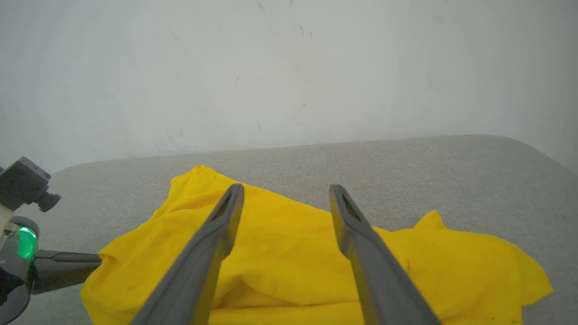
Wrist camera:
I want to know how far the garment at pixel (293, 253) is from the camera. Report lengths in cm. Roughly 21.6 cm from the viewpoint.
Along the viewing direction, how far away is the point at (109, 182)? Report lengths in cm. Somewhere near 41.3 cm.
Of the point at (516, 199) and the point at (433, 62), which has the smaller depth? The point at (516, 199).
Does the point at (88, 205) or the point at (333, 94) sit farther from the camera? the point at (333, 94)
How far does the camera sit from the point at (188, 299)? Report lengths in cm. Approximately 5.9 cm.
